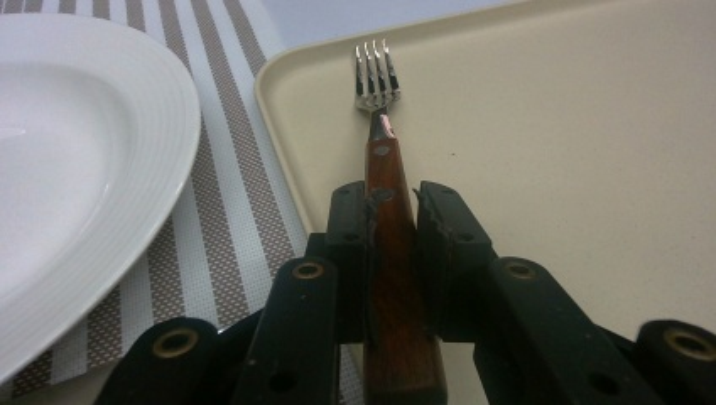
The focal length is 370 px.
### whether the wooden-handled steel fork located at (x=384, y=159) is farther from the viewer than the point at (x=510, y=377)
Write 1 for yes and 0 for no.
1

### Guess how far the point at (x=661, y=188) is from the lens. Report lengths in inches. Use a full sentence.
From the lens, the point at (x=661, y=188) is about 6.9 inches away.

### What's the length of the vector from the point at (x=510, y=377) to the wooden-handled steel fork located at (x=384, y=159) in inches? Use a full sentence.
The point at (x=510, y=377) and the wooden-handled steel fork located at (x=384, y=159) sit about 3.8 inches from each other.

